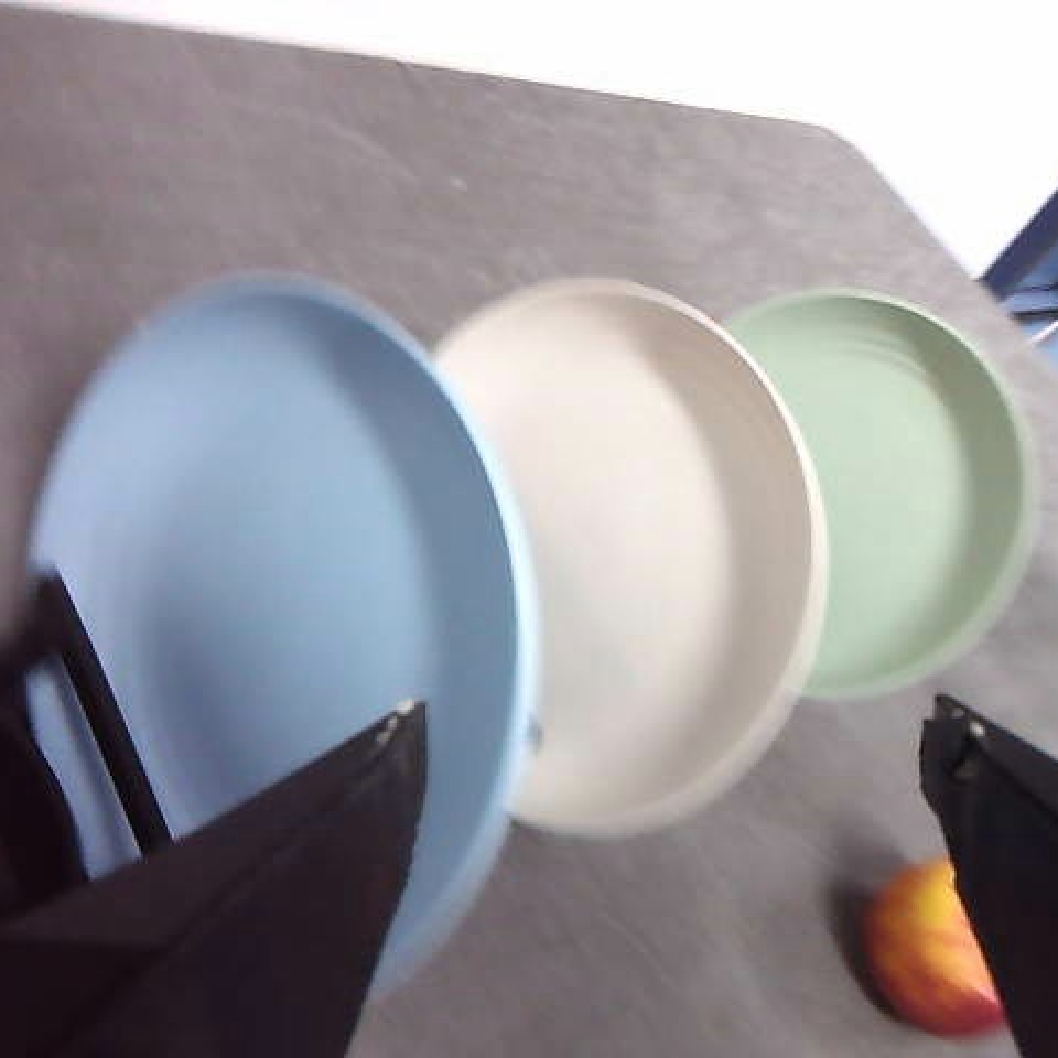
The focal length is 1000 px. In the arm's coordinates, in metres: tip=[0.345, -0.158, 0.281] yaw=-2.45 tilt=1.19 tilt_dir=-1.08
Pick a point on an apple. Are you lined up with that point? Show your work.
Apple: at (933, 979)
Going straight down, the gripper lands: below the image
Gap right in the image ≈ 0.230 m
Gap up in the image ≈ 0.086 m
Image right, in the arm's axes = (cos(yaw), sin(yaw)) = (cos(-2.45), sin(-2.45)) = (-0.770, -0.638)
Image up, in the arm's axes = (-sin(yaw), cos(yaw)) = (0.638, -0.770)
Move = gap right × image right + gap up × image up = 0.230 × (-0.770, -0.638) + 0.086 × (0.638, -0.770) = (-0.122, -0.213) m
New position = tip + move = (0.345, -0.158) + (-0.122, -0.213) = (0.223, -0.371) m
Length of the move = √((-0.122)² + (-0.213)²) = 0.245 m
Lined up (within 0.02 m)? 0.245 ≥ 0.02, so no
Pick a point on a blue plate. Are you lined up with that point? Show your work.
Blue plate: at (276, 523)
Going straight down, the gripper lands: below the image
Gap right in the image ≈ -0.065 m
Gap up in the image ≈ 0.144 m
Image right, in the arm's axes = (cos(yaw), sin(yaw)) = (cos(-2.45), sin(-2.45)) = (-0.770, -0.638)
Image up, in the arm's axes = (-sin(yaw), cos(yaw)) = (0.638, -0.770)
Move = gap right × image right + gap up × image up = -0.065 × (-0.770, -0.638) + 0.144 × (0.638, -0.770) = (0.142, -0.069) m
New position = tip + move = (0.345, -0.158) + (0.142, -0.069) = (0.487, -0.227) m
Length of the move = √(0.142² + (-0.069)²) = 0.158 m
Lined up (within 0.02 m)? 0.158 ≥ 0.02, so no
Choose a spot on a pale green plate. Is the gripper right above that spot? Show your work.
Pale green plate: at (913, 430)
Going straight down, the gripper lands: below the image
Gap right in the image ≈ 0.194 m
Gap up in the image ≈ 0.308 m
Image right, in the arm's axes = (cos(yaw), sin(yaw)) = (cos(-2.45), sin(-2.45)) = (-0.770, -0.638)
Image up, in the arm's axes = (-sin(yaw), cos(yaw)) = (0.638, -0.770)
Move = gap right × image right + gap up × image up = 0.194 × (-0.770, -0.638) + 0.308 × (0.638, -0.770) = (0.047, -0.361) m
New position = tip + move = (0.345, -0.158) + (0.047, -0.361) = (0.392, -0.519) m
Length of the move = √(0.047² + (-0.361)²) = 0.364 m
Lined up (within 0.02 m)? 0.364 ≥ 0.02, so no
